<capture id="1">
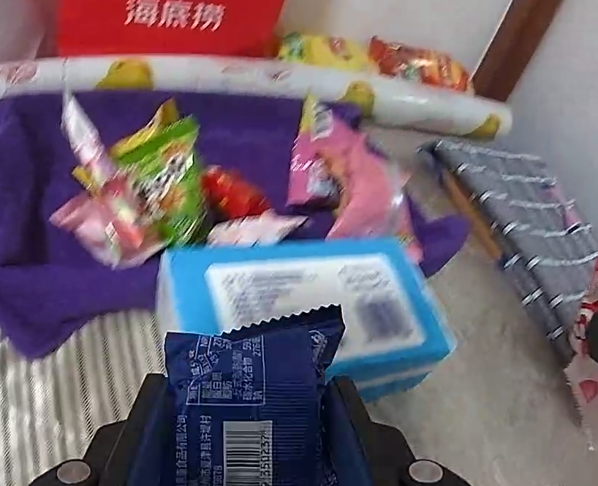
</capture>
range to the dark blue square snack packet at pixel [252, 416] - 10.6 centimetres.
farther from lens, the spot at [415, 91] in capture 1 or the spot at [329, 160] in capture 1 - The spot at [415, 91] in capture 1.
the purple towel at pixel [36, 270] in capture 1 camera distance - 21.7 centimetres.
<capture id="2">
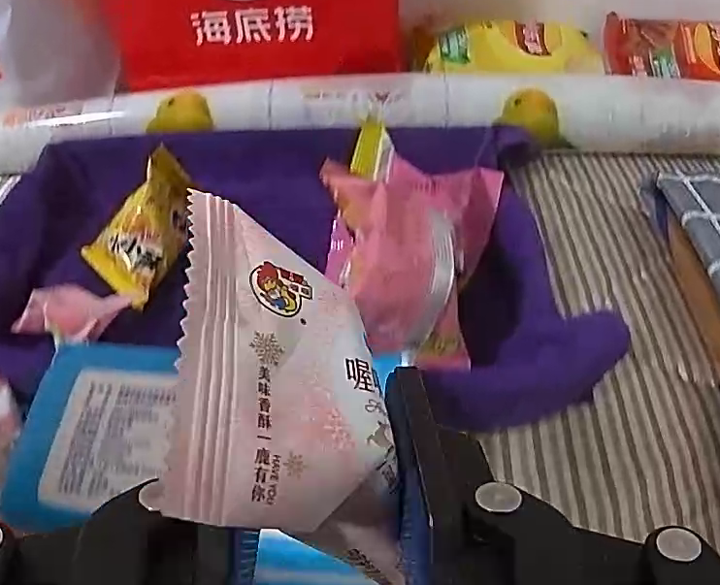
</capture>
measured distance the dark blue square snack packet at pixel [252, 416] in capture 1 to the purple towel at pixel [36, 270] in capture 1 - 17.5 centimetres.
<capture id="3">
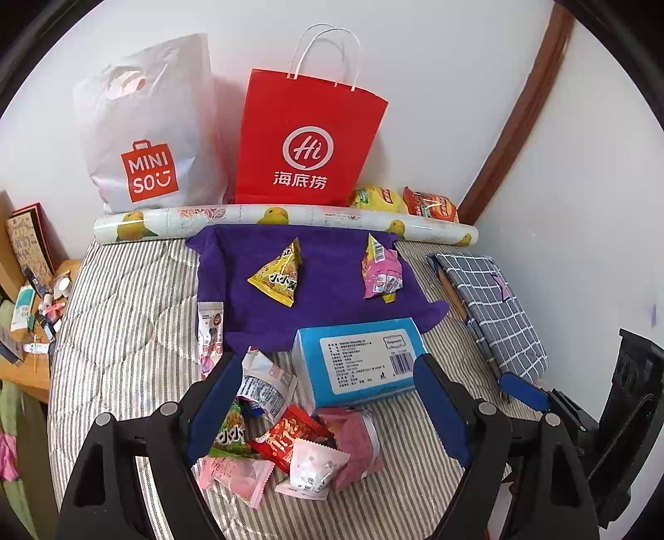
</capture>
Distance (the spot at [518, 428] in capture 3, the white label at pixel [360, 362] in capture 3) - 21.2 centimetres.
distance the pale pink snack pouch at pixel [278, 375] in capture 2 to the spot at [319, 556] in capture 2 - 12.4 centimetres.
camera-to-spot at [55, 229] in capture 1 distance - 27.9 centimetres.
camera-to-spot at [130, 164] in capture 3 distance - 27.1 centimetres.
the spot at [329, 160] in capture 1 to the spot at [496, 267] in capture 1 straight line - 22.0 centimetres.
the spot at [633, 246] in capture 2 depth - 36.4 centimetres.
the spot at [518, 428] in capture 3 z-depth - 5.8 centimetres.
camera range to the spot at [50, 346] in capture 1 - 22.5 centimetres.
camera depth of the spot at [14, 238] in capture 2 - 34.0 centimetres.
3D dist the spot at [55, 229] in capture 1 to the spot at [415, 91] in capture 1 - 43.8 centimetres.
